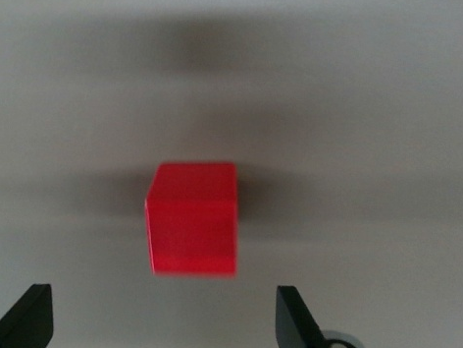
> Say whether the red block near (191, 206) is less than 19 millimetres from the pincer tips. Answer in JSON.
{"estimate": false}
